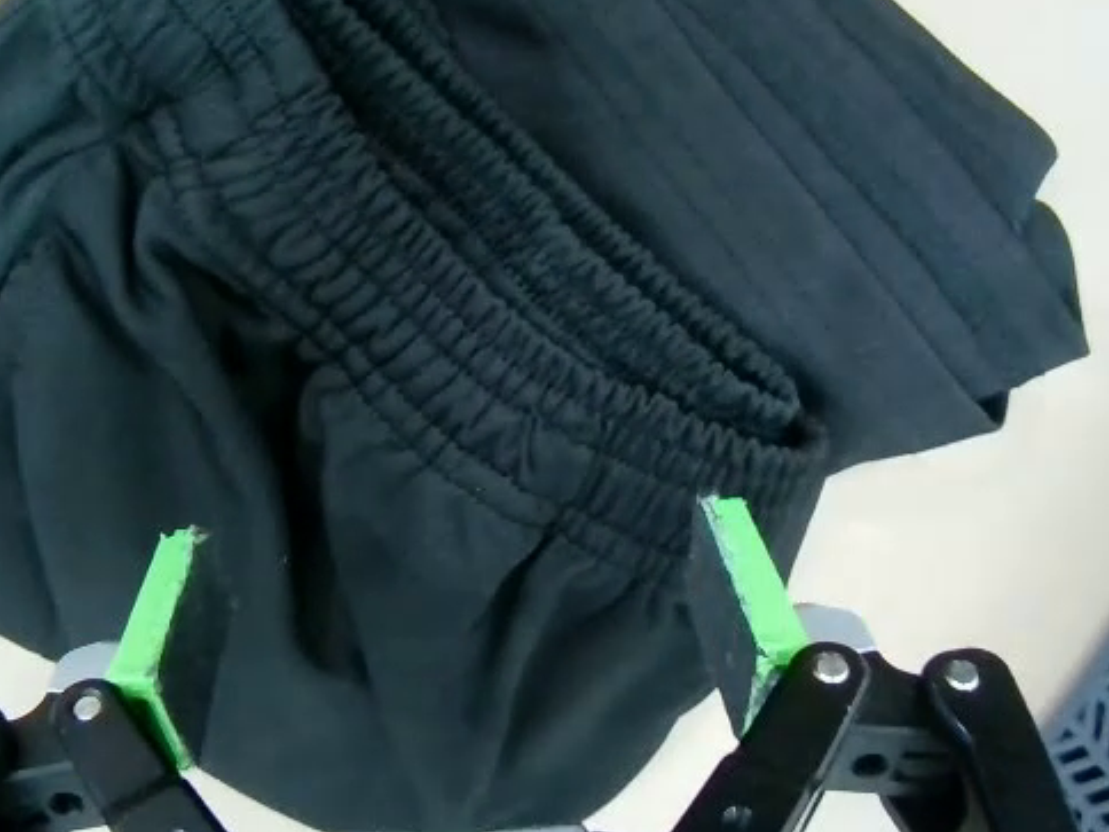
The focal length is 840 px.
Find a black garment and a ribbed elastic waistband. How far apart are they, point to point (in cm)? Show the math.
Black garment: pixel (445, 193), depth ≈ 14.3 cm
Ribbed elastic waistband: pixel (354, 182), depth ≈ 13.6 cm
Offset across the image ≈ 1.5 cm
Depth offset = 14.3 - 13.6 = 0.7 cm
Total distance = sqrt(offset across the image^2 + depth offset^2) = sqrt(1.5^2 + 0.7^2) = 1.7 cm
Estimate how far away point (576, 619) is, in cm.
16.0
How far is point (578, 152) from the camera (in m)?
0.15
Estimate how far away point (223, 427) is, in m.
0.15
